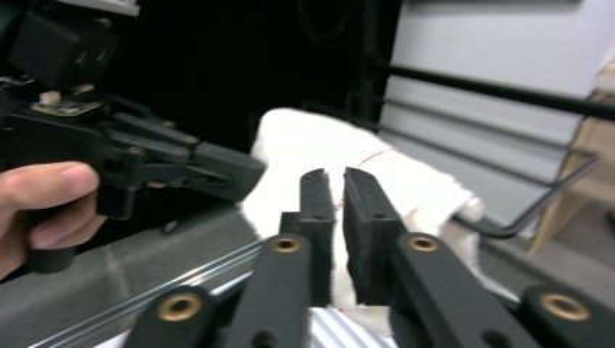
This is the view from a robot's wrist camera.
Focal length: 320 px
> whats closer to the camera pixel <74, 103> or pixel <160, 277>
pixel <74, 103>
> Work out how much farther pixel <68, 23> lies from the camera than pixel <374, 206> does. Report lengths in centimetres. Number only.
7.6
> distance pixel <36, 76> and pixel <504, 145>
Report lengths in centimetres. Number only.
141.0
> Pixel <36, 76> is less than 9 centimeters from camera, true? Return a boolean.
False
